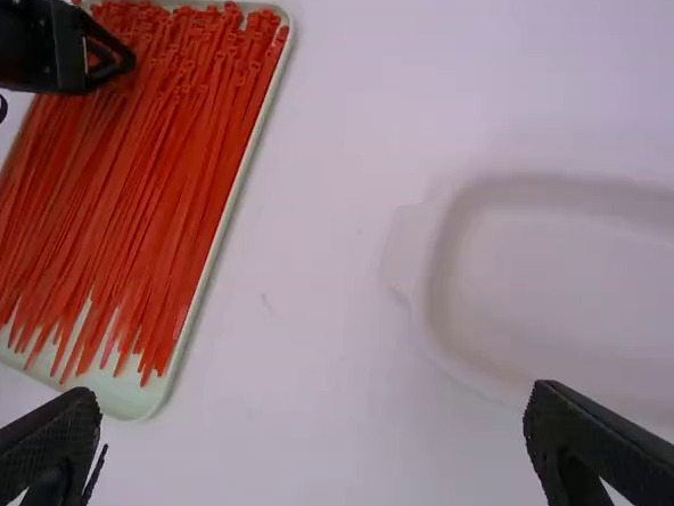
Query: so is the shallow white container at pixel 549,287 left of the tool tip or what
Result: no
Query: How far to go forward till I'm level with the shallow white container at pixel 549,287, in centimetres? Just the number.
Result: 17.9
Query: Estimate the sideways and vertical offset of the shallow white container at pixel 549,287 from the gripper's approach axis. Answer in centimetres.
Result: right 15.4, down 7.8
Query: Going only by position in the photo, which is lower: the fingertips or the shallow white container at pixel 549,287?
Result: the fingertips
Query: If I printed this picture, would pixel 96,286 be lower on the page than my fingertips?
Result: no
